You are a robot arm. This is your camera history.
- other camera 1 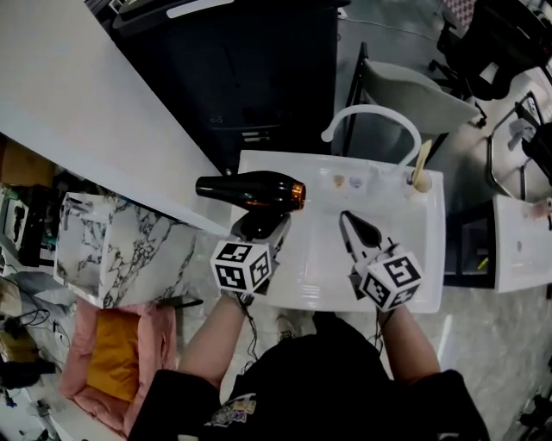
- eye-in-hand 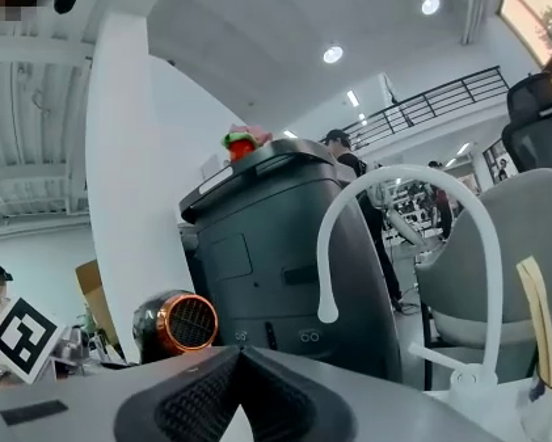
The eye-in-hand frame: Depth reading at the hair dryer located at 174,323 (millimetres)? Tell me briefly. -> 147 mm from the camera.
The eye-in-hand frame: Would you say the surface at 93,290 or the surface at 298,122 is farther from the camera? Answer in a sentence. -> I'd go with the surface at 298,122.
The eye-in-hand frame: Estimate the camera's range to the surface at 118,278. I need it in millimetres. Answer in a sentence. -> The depth is 438 mm.
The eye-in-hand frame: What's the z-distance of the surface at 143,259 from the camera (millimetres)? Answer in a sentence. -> The surface at 143,259 sits about 504 mm away.
